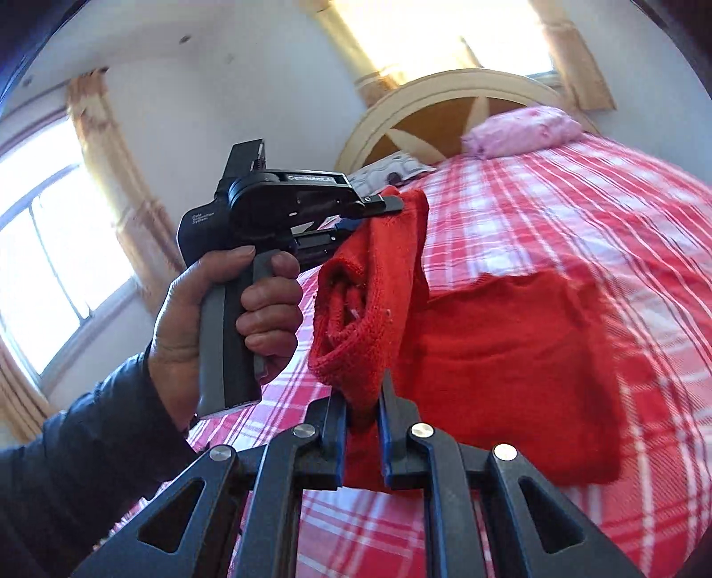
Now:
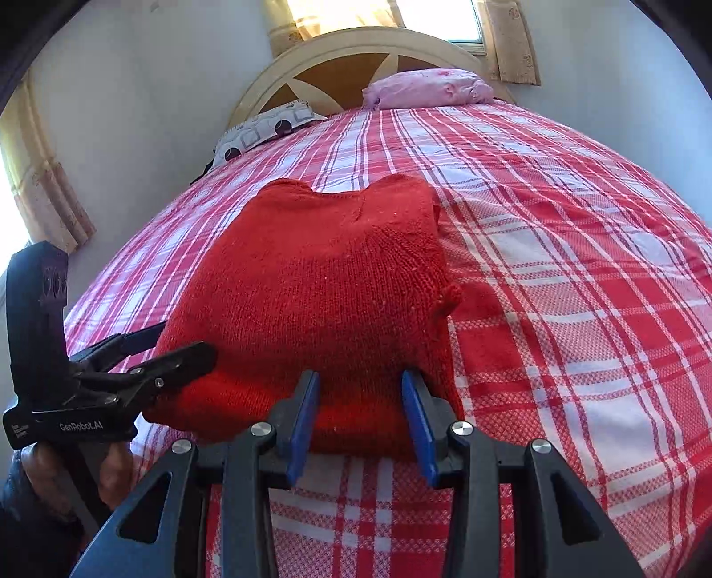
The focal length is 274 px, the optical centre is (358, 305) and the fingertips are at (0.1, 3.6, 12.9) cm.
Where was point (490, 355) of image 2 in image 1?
[653, 411]
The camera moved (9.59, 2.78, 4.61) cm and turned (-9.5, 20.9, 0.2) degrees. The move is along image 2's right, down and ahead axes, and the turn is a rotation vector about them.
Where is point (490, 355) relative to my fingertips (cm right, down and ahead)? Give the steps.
In image 1: (653, 411)
Lens distortion: too large to triangulate
Depth ≈ 12.6 cm
Right of the camera ≈ 6.7 cm
Down from the camera ≈ 2.6 cm
Offset = (right, down, depth) - fingertips = (6.7, 2.6, 12.6) - (0.1, 3.6, 12.9) = (6.6, -1.0, -0.3) cm
If I closed now, would that point be between the fingertips? no
